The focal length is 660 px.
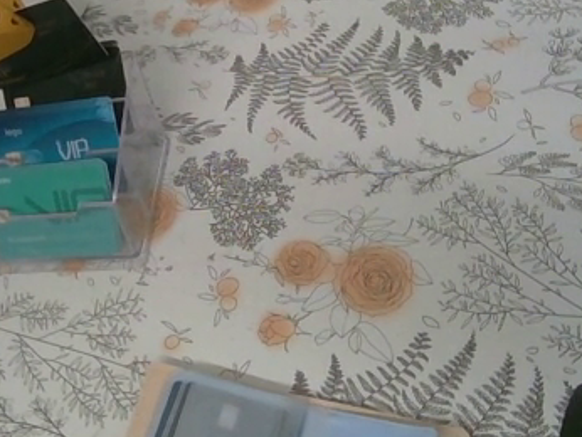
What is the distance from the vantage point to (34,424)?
35.4cm

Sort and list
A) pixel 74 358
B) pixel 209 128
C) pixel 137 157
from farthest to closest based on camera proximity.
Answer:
pixel 209 128
pixel 137 157
pixel 74 358

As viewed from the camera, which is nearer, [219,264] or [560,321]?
[560,321]

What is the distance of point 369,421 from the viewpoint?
31.2cm

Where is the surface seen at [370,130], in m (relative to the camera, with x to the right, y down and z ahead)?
(0.047, -0.053, 0.402)

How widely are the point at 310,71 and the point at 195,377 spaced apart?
21.4 centimetres

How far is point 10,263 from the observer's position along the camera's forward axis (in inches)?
16.30

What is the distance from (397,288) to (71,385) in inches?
7.26

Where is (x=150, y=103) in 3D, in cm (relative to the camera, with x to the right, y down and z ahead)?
(-8.9, -7.3, 41.1)

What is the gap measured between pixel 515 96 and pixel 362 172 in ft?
0.323

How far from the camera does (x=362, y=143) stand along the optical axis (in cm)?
39.9

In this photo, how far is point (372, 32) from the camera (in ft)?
1.454

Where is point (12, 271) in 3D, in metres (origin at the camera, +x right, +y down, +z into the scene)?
(-0.177, 0.034, 0.410)

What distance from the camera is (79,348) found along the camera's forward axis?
0.371m

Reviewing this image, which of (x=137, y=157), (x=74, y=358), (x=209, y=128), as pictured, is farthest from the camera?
(x=209, y=128)

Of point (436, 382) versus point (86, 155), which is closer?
point (436, 382)

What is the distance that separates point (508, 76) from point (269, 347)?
0.694 ft

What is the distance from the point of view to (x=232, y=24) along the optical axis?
0.479 metres

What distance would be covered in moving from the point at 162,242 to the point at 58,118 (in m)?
0.100

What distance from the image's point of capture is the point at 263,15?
476 millimetres

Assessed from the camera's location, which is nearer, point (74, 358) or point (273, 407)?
point (273, 407)

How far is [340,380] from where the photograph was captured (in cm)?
33.2

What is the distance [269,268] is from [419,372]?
0.317 feet
